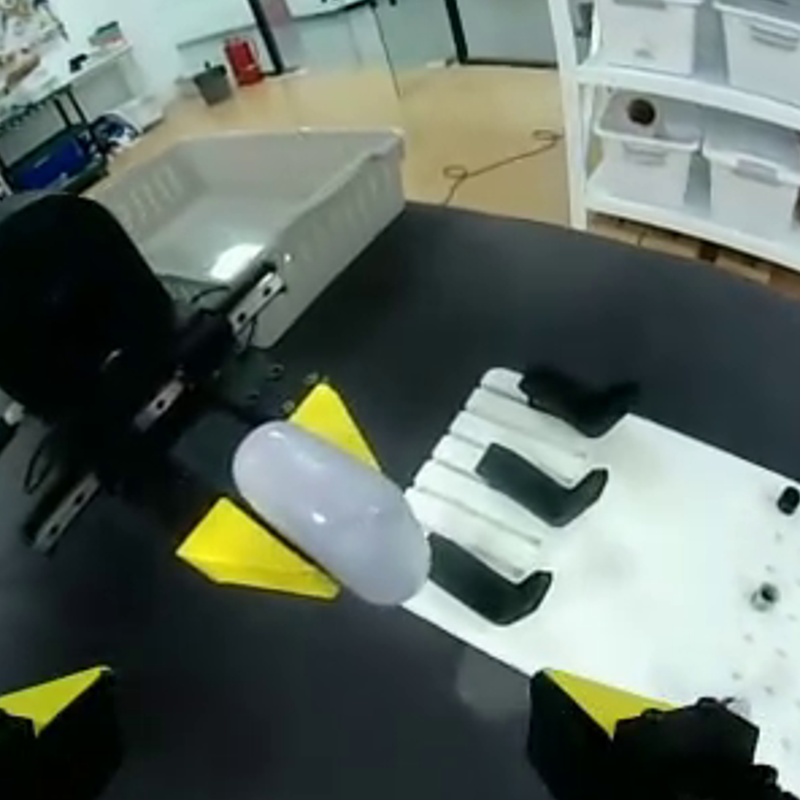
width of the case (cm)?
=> 2.5
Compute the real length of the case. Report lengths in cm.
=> 5.5
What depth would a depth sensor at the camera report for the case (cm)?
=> 12.2
